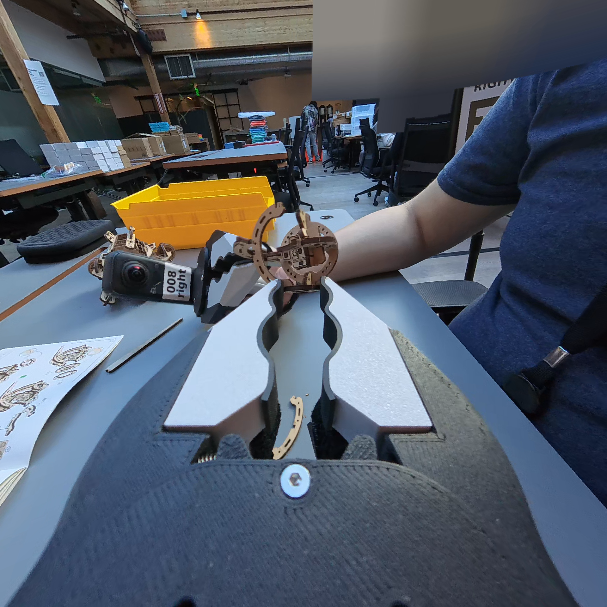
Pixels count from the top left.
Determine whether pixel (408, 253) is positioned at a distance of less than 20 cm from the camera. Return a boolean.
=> false
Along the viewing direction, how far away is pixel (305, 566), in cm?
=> 4.0 cm
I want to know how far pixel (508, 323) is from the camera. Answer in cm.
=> 24.6 cm
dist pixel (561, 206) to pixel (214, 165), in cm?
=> 178.5 cm
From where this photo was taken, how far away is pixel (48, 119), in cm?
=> 326.8 cm
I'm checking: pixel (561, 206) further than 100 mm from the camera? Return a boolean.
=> true
